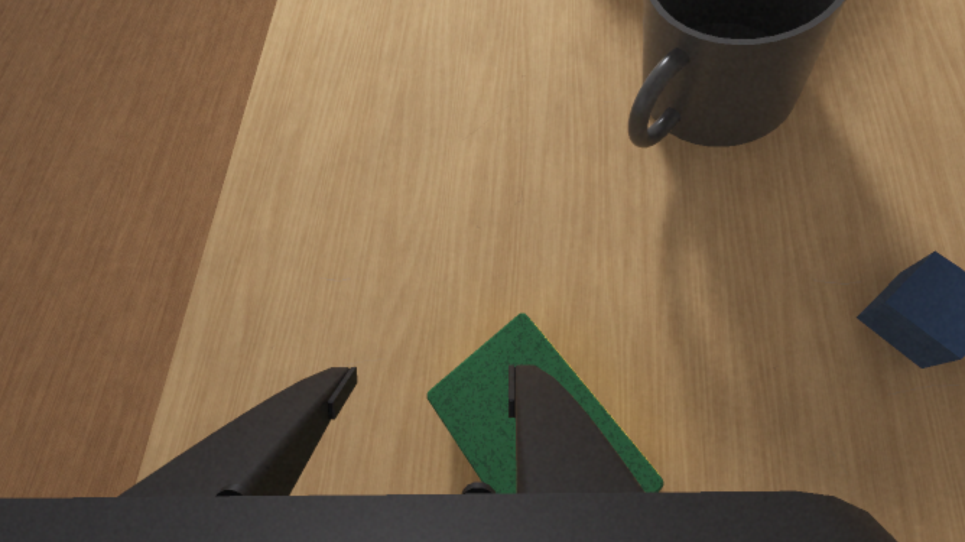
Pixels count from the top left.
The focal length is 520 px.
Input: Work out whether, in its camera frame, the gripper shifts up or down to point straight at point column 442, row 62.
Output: up
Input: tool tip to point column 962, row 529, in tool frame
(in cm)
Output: right by 21.0, down by 9.8 and forward by 6.1
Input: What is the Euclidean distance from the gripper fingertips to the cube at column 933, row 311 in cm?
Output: 21.5
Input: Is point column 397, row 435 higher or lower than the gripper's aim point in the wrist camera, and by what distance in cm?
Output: down by 9.7
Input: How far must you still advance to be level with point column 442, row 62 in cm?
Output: 25.5
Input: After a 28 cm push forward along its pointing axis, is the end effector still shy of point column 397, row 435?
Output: no
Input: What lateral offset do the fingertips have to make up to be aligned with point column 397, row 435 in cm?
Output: left by 4.0
